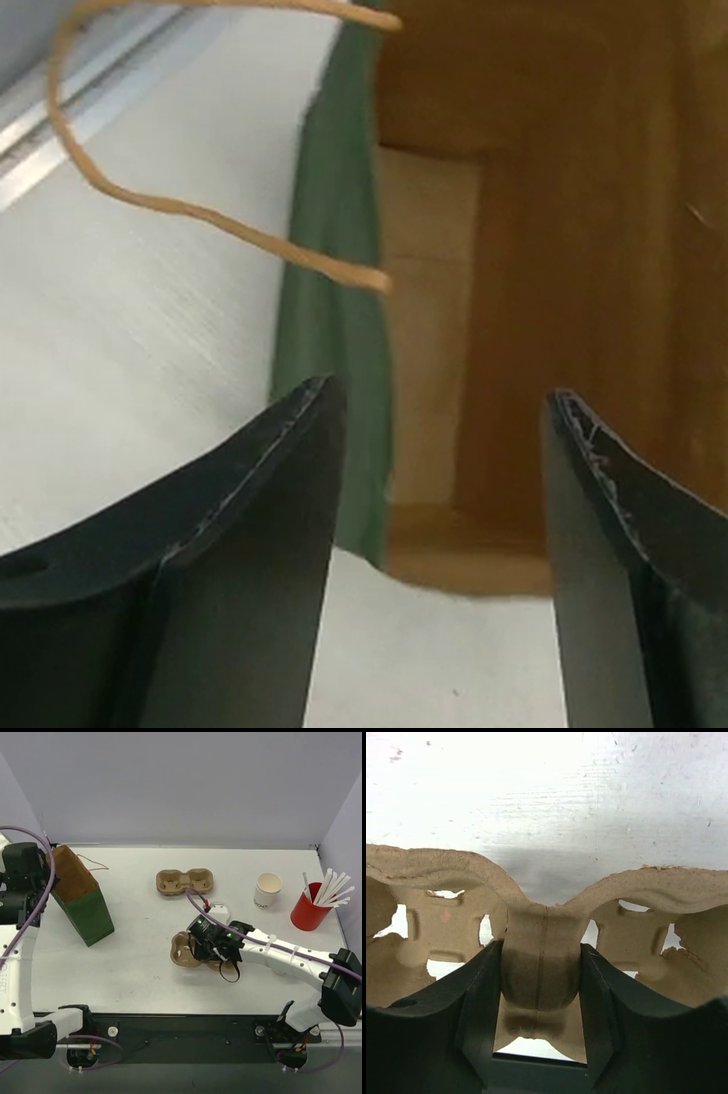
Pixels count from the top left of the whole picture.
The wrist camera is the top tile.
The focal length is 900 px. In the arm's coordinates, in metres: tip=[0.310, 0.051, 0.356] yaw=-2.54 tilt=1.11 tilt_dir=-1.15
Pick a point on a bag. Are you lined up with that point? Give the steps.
Bag: at (586, 132)
Going straight down, the gripper lands at: (243, 450)
Gap right in the picture ≈ 0.124 m
Gap up in the picture ≈ 0.136 m
Picture right, in the arm's axes = (cos(yaw), sin(yaw)) = (cos(-2.54), sin(-2.54)) = (-0.824, -0.566)
Picture up, in the arm's axes = (-sin(yaw), cos(yaw)) = (0.566, -0.824)
Move = gap right × picture right + gap up × picture up = 0.124 × (-0.824, -0.566) + 0.136 × (0.566, -0.824) = (-0.025, -0.182) m
Goal = tip + move = (0.310, 0.051) + (-0.025, -0.182) = (0.285, -0.131) m
Distance to move = √((-0.025)² + (-0.182)²) = 0.184 m
Lined up (within 0.02 m)? 0.184 ≥ 0.02, so no
